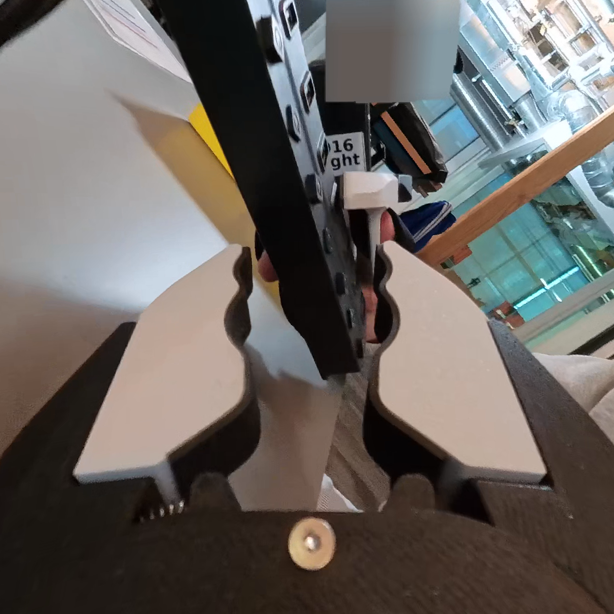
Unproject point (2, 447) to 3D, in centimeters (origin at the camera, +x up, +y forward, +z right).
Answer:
(-4.1, 12.6, -9.2)

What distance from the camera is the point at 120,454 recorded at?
0.068 meters

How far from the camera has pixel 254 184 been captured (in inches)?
4.49

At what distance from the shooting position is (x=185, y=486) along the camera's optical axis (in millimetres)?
69

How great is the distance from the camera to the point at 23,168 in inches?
7.91

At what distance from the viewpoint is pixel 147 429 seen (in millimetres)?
71

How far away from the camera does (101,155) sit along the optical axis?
268 millimetres

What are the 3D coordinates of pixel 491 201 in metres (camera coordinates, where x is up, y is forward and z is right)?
(0.776, 2.703, 1.330)

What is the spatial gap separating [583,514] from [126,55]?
55.6 centimetres

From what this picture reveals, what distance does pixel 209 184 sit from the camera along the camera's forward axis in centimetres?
40.3

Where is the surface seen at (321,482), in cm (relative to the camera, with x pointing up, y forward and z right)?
(-10.5, 25.0, 1.0)

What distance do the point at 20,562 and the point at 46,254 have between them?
159 mm

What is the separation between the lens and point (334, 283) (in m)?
0.143

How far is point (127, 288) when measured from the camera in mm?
212
